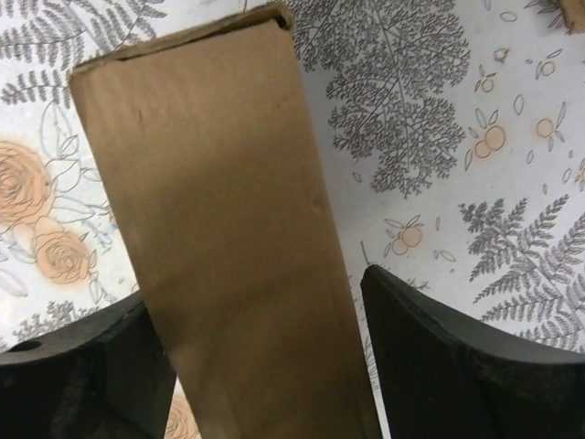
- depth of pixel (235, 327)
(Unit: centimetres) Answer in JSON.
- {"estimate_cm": 9.8}
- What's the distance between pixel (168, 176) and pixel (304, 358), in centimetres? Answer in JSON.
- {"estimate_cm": 5.7}
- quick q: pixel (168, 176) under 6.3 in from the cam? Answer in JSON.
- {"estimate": true}
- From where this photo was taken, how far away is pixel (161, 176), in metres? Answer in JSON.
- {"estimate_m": 0.089}
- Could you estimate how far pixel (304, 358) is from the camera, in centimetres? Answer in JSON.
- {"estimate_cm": 10.1}
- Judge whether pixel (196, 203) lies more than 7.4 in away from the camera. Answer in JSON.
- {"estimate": false}
